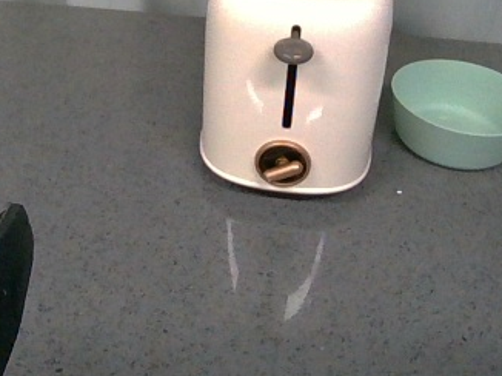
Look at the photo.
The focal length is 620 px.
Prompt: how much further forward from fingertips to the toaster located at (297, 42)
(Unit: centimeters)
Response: 25.9 centimeters

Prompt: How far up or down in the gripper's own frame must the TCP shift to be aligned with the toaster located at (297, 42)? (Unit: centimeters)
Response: 8.4 centimeters down

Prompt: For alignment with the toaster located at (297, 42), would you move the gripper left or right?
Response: right

